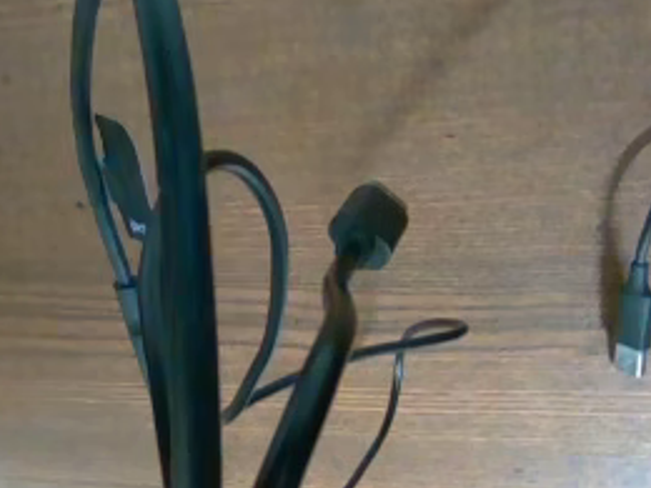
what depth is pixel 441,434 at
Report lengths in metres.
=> about 0.382 m
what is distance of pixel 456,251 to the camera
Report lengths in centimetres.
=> about 37.6 cm
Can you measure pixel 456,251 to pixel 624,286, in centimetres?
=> about 7.1 cm
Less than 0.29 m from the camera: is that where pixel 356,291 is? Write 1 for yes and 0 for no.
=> 0
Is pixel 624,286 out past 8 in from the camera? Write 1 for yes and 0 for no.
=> 1
